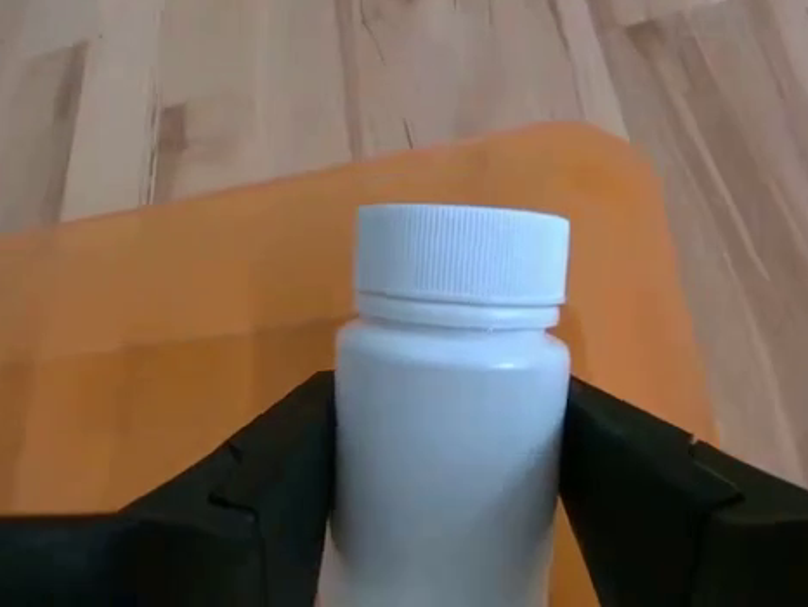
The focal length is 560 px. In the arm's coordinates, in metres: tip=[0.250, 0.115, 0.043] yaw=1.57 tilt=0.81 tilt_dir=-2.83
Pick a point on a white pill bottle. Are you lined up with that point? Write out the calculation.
White pill bottle: at (451, 437)
Spot straight below the gripper: (452, 390)
Offset right in the image: about 0.006 m
Offset up in the image: about -0.013 m
Image right, in the arm's axes = (cos(yaw), sin(yaw)) = (cos(1.57), sin(1.57)) = (0.001, 1.000)
Image up, in the arm's axes = (-sin(yaw), cos(yaw)) = (-1.000, 0.001)
Move = offset right * image right + offset up * image up = 0.006 * (0.001, 1.000) + (-0.013) * (-1.000, 0.001) = (0.013, 0.006) m
Goal = tip + move = (0.250, 0.115) + (0.013, 0.006) = (0.263, 0.121) m
Length of the move = sqrt(0.013^2 + 0.006^2) = 0.014 m
Lined up (within 0.02 m)? 0.014 < 0.02, so yes
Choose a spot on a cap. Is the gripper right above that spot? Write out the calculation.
Cap: at (460, 250)
Spot straight below the gripper: (452, 390)
Offset right in the image: about 0.010 m
Offset up in the image: about 0.012 m
Image right, in the arm's axes = (cos(yaw), sin(yaw)) = (cos(1.57), sin(1.57)) = (0.001, 1.000)
Image up, in the arm's axes = (-sin(yaw), cos(yaw)) = (-1.000, 0.001)
Move = offset right * image right + offset up * image up = 0.010 * (0.001, 1.000) + 0.012 * (-1.000, 0.001) = (-0.012, 0.010) m
Goal = tip + move = (0.250, 0.115) + (-0.012, 0.010) = (0.238, 0.125) m
Length of the move = sqrt((-0.012)^2 + 0.010^2) = 0.016 m
Lined up (within 0.02 m)? 0.016 < 0.02, so yes
